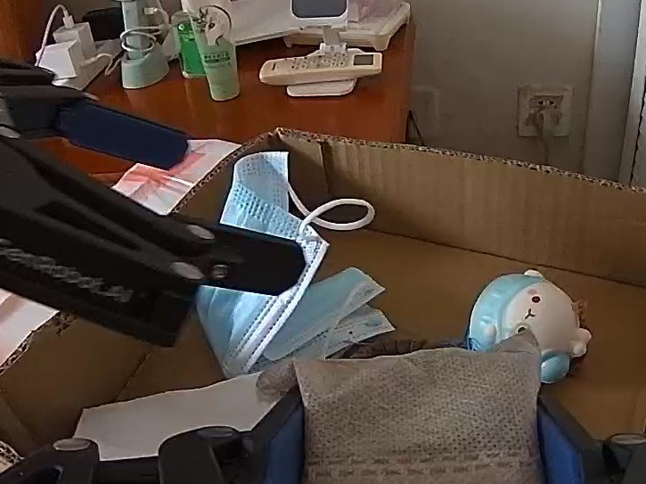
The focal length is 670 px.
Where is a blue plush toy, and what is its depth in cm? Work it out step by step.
Position in the image: (519, 302)
Endpoints: (478, 297), (586, 348)
Size in pixels = sqrt((586 - 478)^2 + (348 - 297)^2) = 119 px
Real size: about 5.3 cm
Distance from the camera = focal length * real size / size in pixels = 670 * 5.3 / 119 = 29.8 cm
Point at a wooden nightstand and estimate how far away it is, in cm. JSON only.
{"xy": [375, 109], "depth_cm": 67.6}
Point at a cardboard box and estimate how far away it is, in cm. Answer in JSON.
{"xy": [459, 222], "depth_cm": 37.6}
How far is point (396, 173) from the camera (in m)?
0.373
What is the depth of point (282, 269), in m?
0.191
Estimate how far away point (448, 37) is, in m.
0.956
